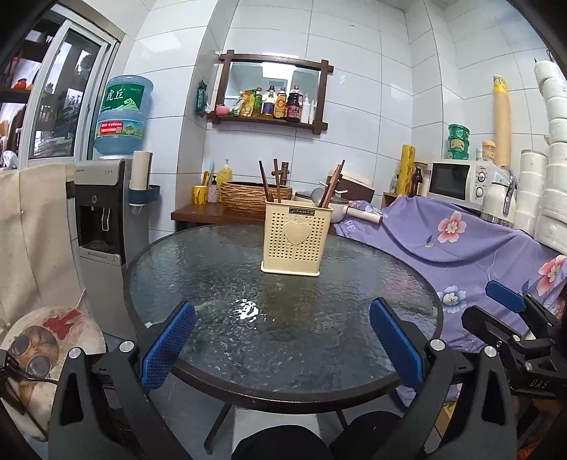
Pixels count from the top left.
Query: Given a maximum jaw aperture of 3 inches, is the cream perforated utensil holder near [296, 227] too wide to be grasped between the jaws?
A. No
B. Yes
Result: B
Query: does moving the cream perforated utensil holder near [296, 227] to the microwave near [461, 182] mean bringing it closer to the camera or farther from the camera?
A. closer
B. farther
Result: B
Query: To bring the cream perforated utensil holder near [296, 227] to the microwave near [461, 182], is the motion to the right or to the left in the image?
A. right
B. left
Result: A
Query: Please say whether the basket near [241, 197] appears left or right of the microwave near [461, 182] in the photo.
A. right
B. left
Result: B
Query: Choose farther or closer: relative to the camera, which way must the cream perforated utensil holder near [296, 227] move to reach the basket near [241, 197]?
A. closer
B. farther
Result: B
